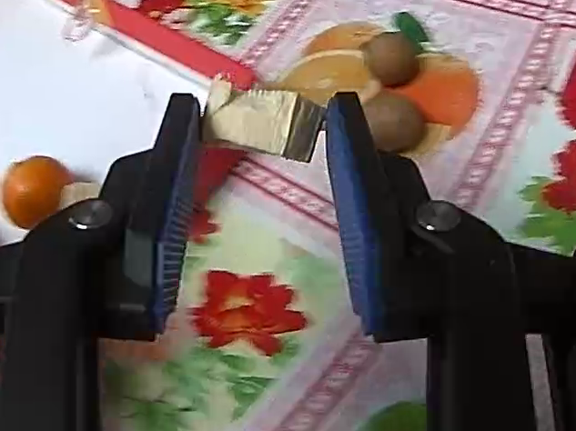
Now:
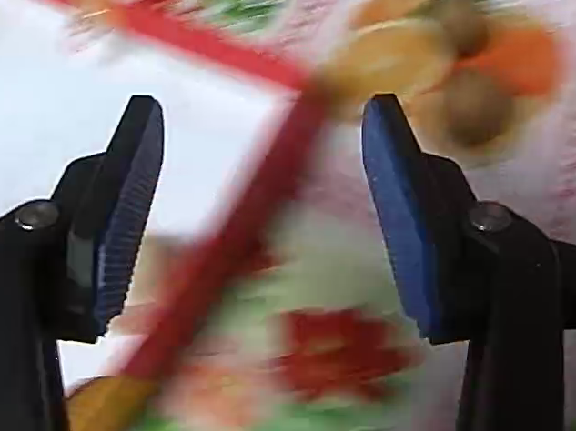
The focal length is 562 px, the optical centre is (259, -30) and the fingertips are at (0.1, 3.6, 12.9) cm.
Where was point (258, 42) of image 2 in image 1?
[226, 54]
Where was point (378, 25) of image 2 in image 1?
[326, 53]
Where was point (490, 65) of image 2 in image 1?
[412, 96]
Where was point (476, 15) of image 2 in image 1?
[410, 53]
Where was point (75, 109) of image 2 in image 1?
[66, 92]
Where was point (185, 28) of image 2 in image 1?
[171, 36]
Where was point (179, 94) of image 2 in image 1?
[146, 86]
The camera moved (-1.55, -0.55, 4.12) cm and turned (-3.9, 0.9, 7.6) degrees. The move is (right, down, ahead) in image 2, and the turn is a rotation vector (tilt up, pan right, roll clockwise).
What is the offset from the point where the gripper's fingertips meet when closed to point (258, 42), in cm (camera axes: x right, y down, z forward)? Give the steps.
In image 1: (226, 54)
Lens distortion: small
Without the rotation = (226, 54) rotated by (3.9, -0.9, -7.6) degrees = (226, 20)
Disparity in x = 226 − 258 = -32 px
Pixels from centre = 226 − 259 = -33 px
Depth = (focal length × move right − pixels from centre × move ahead) ÷ disparity = (562 × (-1.55) − (-33) × 4.12) ÷ (-32) = (-871.1 − (-135.96)) ÷ (-32) = -735.14 ÷ (-32) = 23.0 cm
Right of the camera = (x − centre x) × depth ÷ focal length = (258 − 259) × 23.0 ÷ 562 = 0.0 cm
Down from the camera = (y − centre y) × depth ÷ focal length = (42 − (-30)) × 23.0 ÷ 562 = 2.9 cm
Offset = (right, down, depth) − fingertips = (0.0, 2.9, 23.0) − (0.1, 3.6, 12.9) = (-0.1, -0.7, 10.1) cm
Between the fingers? no
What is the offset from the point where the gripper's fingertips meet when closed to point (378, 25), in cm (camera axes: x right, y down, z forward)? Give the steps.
In image 1: (326, 53)
Lens distortion: small
Without the rotation = (326, 53) rotated by (3.9, -0.9, -7.6) degrees = (324, 5)
Disparity in x = 324 − 378 = -54 px
Pixels from centre = 324 − 259 = 65 px
Depth = (focal length × move right − pixels from centre × move ahead) ÷ disparity = (562 × (-1.55) − 65 × 4.12) ÷ (-54) = (-871.1 − 267.8) ÷ (-54) = -1138.9 ÷ (-54) = 21.1 cm
Right of the camera = (x − centre x) × depth ÷ focal length = (378 − 259) × 21.1 ÷ 562 = 4.5 cm
Down from the camera = (y − centre y) × depth ÷ focal length = (25 − (-30)) × 21.1 ÷ 562 = 2.1 cm
Offset = (right, down, depth) − fingertips = (4.5, 2.1, 21.1) − (0.1, 3.6, 12.9) = (4.4, -1.5, 8.2) cm
Between the fingers? no
